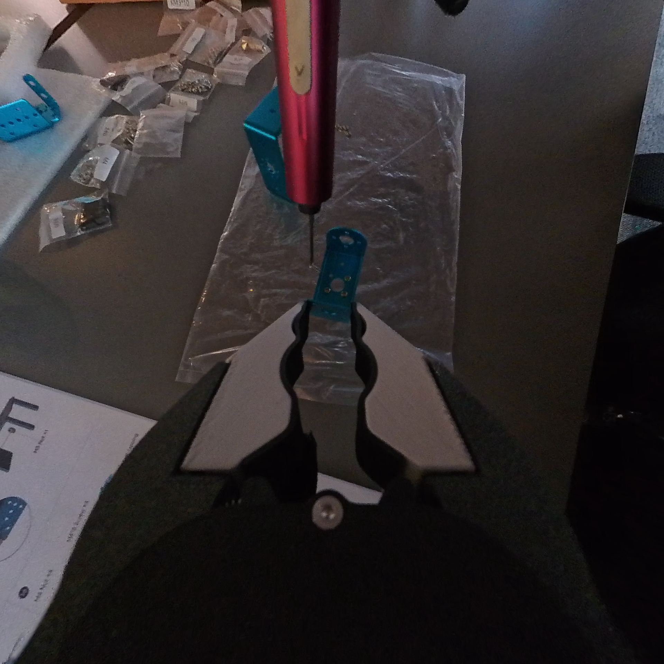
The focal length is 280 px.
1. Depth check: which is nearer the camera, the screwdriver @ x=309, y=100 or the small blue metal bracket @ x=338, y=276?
The nearer one is the screwdriver.
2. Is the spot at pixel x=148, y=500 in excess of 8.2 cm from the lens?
No
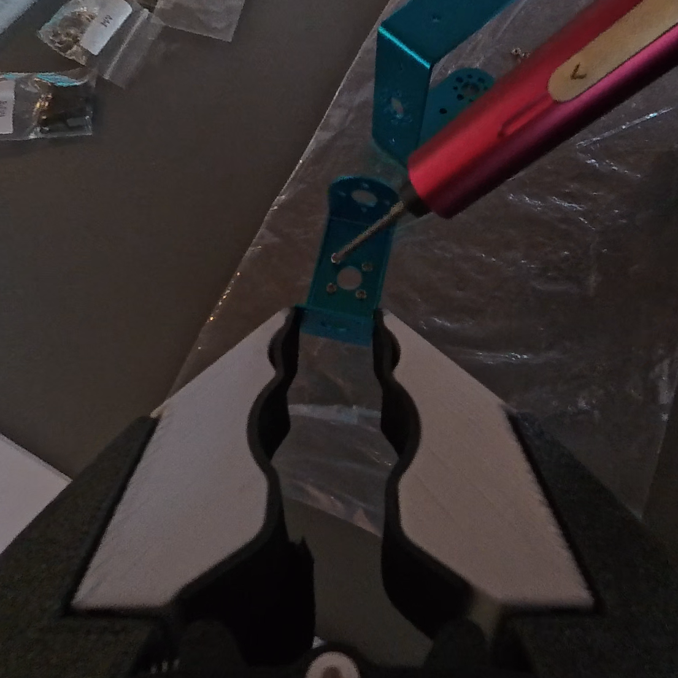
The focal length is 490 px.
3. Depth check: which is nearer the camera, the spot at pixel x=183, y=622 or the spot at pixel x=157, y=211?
The nearer one is the spot at pixel x=183, y=622.
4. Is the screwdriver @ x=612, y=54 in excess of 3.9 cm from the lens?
Yes
